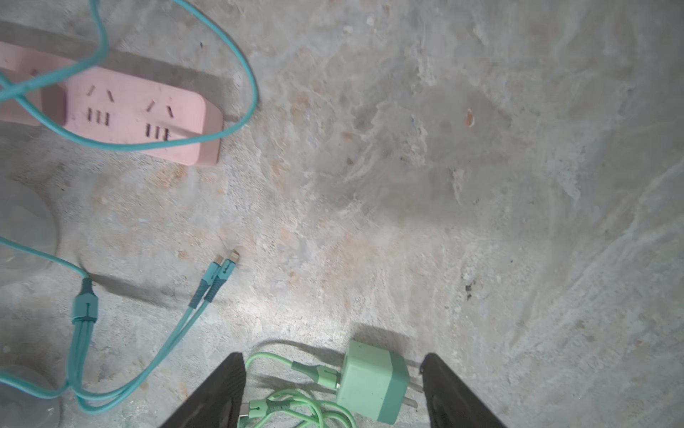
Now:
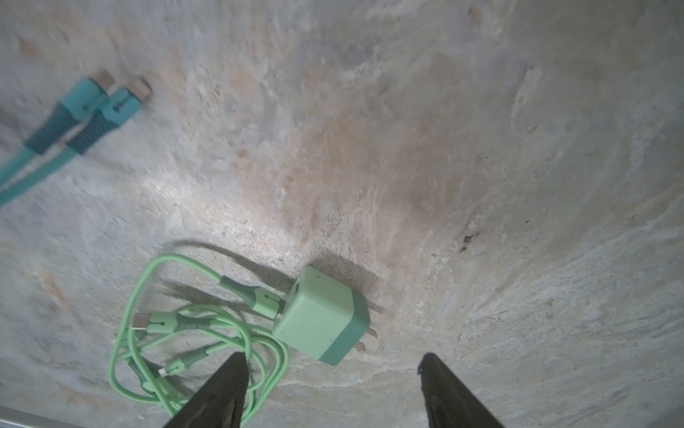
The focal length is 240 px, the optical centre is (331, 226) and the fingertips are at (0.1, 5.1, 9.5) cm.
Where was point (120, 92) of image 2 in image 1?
[225, 262]
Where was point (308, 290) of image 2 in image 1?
[354, 359]
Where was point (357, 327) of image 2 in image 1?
[399, 383]
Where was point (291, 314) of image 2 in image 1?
[345, 381]
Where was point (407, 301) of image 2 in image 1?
[441, 352]
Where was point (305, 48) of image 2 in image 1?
[315, 207]
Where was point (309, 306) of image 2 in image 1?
[357, 371]
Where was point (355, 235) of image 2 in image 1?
[378, 307]
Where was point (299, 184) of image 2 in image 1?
[330, 283]
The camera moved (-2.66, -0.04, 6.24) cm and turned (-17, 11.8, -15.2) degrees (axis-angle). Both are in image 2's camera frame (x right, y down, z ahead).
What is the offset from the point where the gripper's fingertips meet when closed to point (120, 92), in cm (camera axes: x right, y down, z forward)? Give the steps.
In image 1: (225, 262)
Lens distortion: small, but non-square pixels can throw off triangulation
Depth ≈ 10.4 cm
Right of the camera ≈ -9.2 cm
Down from the camera ≈ -5.5 cm
Offset = (right, down, depth) − fingertips = (-9.2, -5.5, 10.4) − (0.1, 5.1, 9.5) = (-9.3, -10.6, 0.9) cm
Between the fingers? no
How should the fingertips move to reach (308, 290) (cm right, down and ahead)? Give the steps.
In image 1: (354, 359)
Lens distortion: small, but non-square pixels can throw off triangulation
Depth ≈ 13.0 cm
Right of the camera ≈ -1.3 cm
Down from the camera ≈ 3.2 cm
Offset = (right, down, depth) − fingertips = (-1.3, 3.2, 13.0) − (0.1, 5.1, 9.5) = (-1.4, -1.9, 3.5) cm
Between the fingers? no
